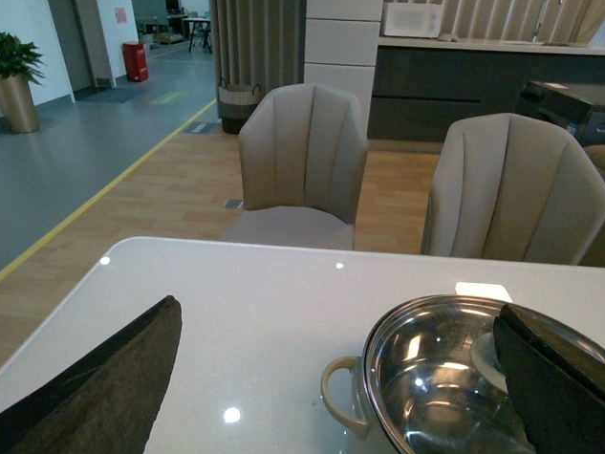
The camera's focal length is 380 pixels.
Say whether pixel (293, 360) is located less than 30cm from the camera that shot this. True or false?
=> false
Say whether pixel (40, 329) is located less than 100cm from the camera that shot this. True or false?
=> true
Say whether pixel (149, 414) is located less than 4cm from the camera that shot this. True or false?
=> false
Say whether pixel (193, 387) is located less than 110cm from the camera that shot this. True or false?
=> true
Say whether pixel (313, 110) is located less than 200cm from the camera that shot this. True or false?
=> true
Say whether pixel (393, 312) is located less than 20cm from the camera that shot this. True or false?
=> false
